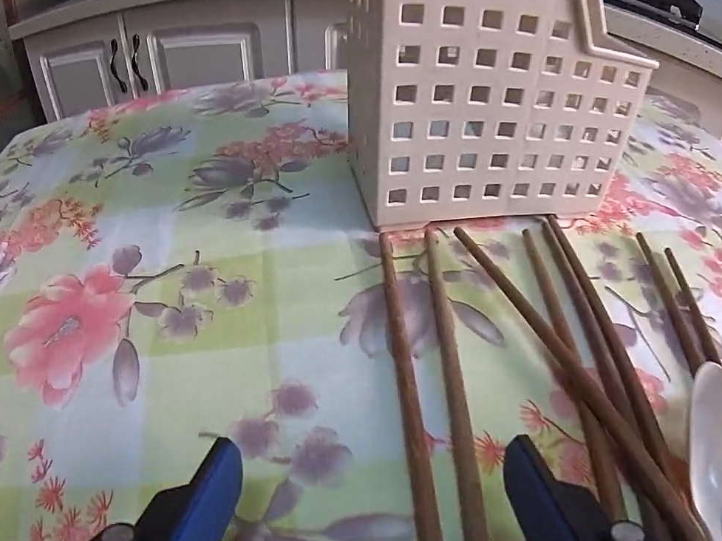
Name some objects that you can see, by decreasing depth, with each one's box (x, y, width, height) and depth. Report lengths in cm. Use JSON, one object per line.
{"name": "brown wooden chopstick", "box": [548, 216, 127, 264], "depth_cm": 15.9}
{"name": "brown wooden chopstick", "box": [522, 230, 105, 291], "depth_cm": 14.3}

